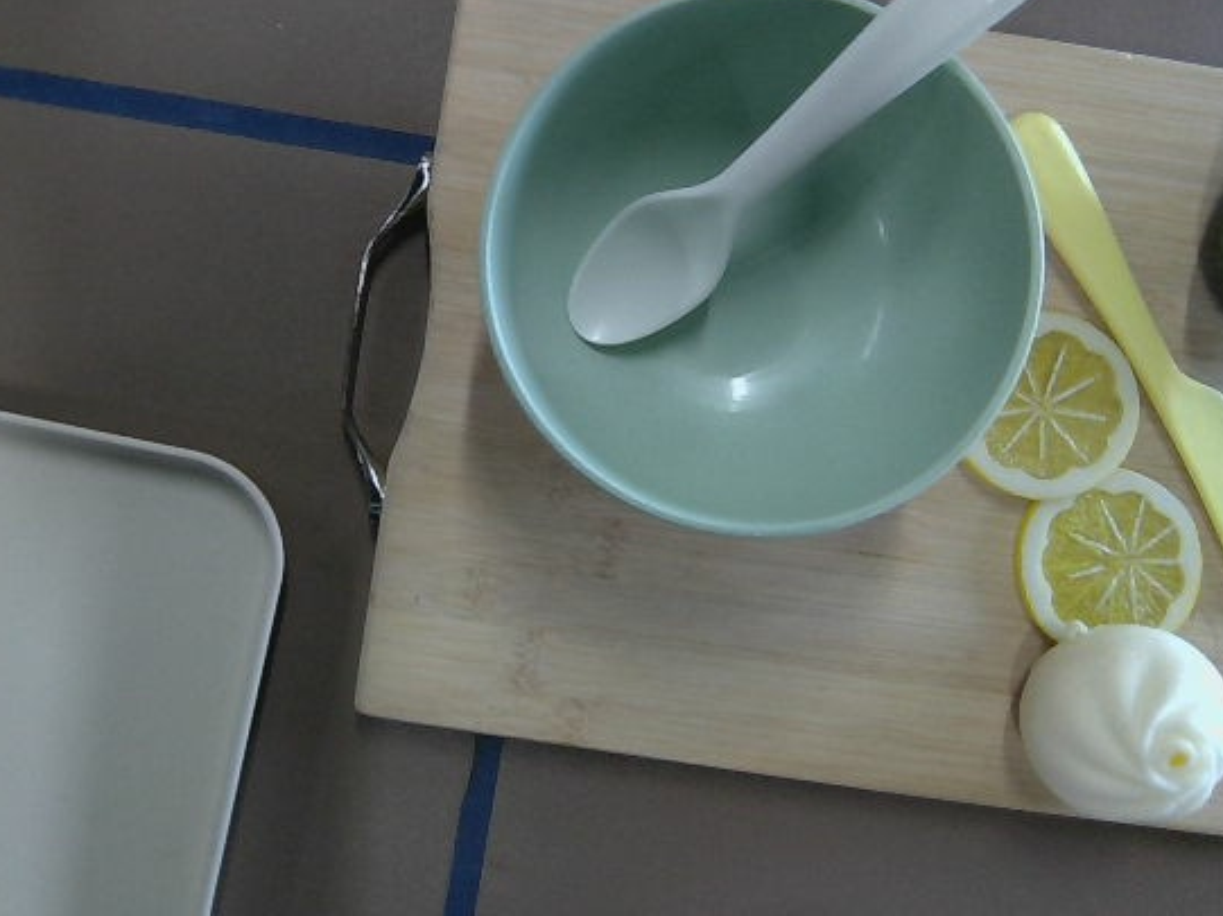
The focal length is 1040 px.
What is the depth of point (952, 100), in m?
0.262
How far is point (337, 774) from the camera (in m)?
0.332
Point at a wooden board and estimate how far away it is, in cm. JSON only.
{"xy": [860, 657], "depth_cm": 32.7}
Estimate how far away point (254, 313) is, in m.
0.334
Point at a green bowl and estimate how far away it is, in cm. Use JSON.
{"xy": [855, 351], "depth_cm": 29.6}
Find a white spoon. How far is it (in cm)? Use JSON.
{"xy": [658, 258], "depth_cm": 29.1}
